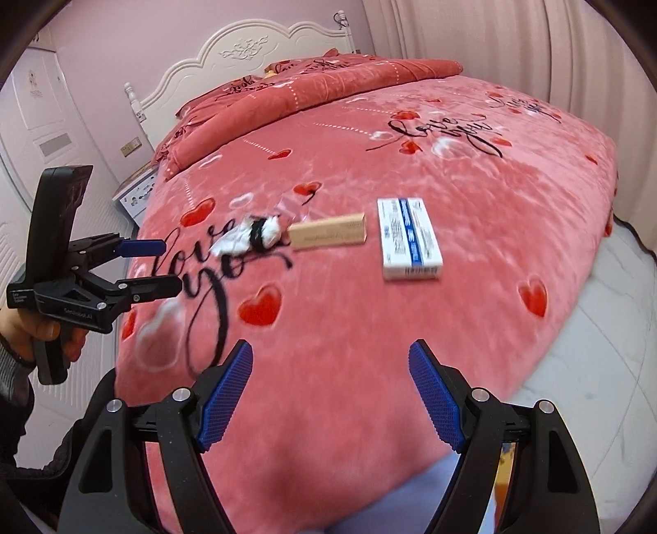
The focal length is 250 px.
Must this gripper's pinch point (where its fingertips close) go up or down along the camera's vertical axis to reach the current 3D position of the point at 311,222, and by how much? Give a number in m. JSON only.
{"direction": "up", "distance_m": 0.102}

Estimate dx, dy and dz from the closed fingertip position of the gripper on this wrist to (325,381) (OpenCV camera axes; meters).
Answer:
(-0.003, 0.049, 0.071)

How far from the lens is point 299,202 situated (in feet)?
1.225

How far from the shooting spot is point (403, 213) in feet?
0.881

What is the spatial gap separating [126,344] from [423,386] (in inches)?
14.96

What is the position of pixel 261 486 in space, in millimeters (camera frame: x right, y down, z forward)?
(-55, 174, 154)

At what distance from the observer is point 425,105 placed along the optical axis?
622mm

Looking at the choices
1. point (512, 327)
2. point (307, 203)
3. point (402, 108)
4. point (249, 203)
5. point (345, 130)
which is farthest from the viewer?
point (402, 108)

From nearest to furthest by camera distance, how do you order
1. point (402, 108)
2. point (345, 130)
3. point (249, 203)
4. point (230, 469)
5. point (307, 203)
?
point (230, 469)
point (307, 203)
point (249, 203)
point (345, 130)
point (402, 108)

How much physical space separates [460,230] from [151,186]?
178.1cm

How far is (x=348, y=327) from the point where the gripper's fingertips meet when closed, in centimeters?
9.8

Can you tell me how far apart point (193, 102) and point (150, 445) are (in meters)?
1.992

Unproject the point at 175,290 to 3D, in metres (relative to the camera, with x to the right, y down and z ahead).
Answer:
(-0.117, 0.009, 0.170)

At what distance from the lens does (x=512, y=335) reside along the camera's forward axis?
192 millimetres

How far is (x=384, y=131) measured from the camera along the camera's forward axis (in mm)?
506

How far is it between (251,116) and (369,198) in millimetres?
684

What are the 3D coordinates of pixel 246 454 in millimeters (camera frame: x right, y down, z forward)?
(-68, 149, 169)

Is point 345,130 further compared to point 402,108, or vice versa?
point 402,108

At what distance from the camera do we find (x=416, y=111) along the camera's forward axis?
587mm

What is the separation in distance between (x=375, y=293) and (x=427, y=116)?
588mm

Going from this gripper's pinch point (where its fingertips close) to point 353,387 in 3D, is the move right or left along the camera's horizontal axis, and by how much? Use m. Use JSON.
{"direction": "right", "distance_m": 0.021}

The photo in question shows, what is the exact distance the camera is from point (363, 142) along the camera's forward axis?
480 mm

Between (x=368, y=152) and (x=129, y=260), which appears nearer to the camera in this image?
(x=368, y=152)

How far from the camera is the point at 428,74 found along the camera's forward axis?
0.906m

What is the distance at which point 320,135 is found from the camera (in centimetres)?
56.6

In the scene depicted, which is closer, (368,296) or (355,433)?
(355,433)

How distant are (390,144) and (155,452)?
2.010 feet
